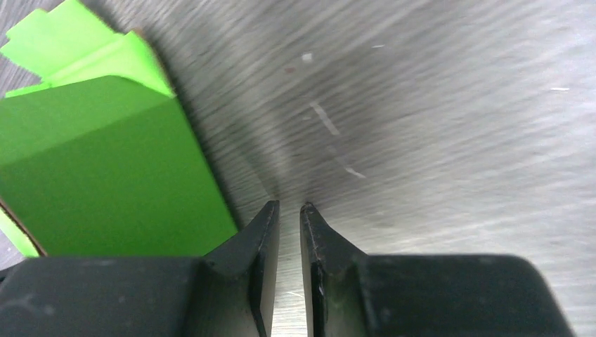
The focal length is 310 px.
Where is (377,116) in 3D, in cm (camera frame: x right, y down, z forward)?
(3.1, -2.1, 11.5)

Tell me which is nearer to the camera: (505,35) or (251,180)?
(505,35)

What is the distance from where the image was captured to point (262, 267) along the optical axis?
0.082m

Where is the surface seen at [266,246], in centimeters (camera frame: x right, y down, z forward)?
(-0.9, 2.3, 9.4)

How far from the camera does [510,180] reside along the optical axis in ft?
0.351

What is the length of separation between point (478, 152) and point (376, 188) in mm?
40

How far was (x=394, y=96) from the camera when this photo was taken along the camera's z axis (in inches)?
4.30

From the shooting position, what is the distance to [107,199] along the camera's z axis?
0.347ft

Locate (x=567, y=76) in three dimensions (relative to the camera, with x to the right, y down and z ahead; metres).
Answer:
(0.080, -0.028, 0.088)

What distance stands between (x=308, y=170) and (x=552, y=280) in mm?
106

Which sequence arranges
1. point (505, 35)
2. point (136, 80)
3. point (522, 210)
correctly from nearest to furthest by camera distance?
point (505, 35) < point (522, 210) < point (136, 80)

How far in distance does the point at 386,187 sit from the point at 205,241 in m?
0.085

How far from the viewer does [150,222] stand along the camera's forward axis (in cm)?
11.8

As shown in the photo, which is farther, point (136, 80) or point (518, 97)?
point (136, 80)

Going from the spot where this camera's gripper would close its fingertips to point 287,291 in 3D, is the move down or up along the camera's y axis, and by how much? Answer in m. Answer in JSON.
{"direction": "down", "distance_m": 0.054}

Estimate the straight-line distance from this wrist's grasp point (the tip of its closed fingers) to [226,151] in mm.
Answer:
42

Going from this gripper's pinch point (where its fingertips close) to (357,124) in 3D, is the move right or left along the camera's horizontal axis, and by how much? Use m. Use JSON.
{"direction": "right", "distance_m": 0.028}

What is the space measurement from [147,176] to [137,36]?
64 mm

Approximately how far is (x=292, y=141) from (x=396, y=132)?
0.044m

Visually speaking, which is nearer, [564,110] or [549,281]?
[564,110]

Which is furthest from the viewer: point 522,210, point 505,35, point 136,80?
point 136,80

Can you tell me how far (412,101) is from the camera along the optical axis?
108 mm

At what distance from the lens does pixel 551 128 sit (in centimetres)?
9.5

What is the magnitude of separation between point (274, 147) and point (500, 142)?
8.8 cm

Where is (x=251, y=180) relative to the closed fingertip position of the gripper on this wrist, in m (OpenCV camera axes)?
(-0.018, -0.014, 0.005)

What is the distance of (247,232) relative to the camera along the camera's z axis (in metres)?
0.102

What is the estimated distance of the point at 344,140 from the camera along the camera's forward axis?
0.125 metres
